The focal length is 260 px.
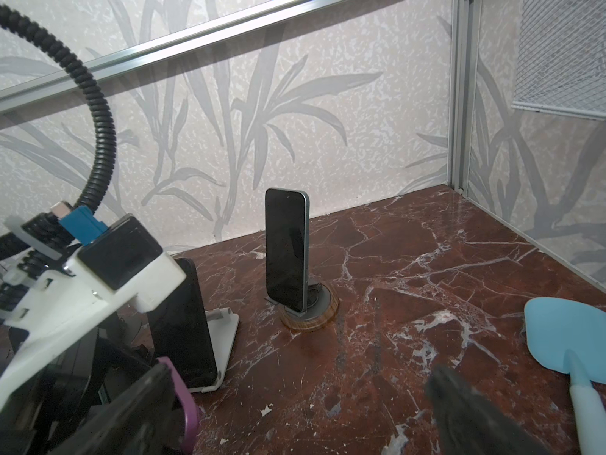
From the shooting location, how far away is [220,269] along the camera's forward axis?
535 mm

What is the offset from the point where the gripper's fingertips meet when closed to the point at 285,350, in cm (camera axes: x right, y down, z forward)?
(-2.0, 10.2, 24.4)

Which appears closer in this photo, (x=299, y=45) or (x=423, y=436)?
(x=423, y=436)

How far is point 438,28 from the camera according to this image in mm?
504

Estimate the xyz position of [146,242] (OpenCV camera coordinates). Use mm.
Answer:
(-85, 8, 136)

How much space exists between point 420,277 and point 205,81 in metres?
0.530

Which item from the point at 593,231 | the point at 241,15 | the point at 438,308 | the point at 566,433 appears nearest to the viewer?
the point at 566,433

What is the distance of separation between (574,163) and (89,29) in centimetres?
82.5

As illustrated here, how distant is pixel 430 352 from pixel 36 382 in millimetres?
330

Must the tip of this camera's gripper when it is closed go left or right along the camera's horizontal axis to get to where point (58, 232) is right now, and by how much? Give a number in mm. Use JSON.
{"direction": "left", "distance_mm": 120}

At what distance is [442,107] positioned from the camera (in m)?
0.569

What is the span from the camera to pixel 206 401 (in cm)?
30.6

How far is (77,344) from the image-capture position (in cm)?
15.6

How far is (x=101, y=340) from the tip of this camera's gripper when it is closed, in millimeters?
160

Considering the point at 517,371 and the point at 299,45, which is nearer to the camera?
the point at 517,371

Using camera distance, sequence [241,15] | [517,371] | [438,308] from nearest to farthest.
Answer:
[517,371]
[438,308]
[241,15]

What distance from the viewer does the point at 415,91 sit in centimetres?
55.2

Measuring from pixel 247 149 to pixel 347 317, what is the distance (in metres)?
0.409

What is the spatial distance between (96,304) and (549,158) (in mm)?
570

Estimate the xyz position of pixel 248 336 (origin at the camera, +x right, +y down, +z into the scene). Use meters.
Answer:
(-0.080, 0.150, 0.372)

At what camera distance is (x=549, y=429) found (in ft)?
0.716

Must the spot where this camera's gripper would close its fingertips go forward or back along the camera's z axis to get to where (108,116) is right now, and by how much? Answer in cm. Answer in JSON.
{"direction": "forward", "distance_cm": 5.6}

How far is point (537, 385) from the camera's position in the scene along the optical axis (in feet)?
0.803

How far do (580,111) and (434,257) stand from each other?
233 millimetres

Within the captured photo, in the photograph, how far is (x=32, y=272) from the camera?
4.64 inches

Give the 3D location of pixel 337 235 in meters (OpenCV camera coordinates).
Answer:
(0.071, 0.016, 0.531)

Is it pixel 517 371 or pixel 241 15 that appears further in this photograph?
pixel 241 15
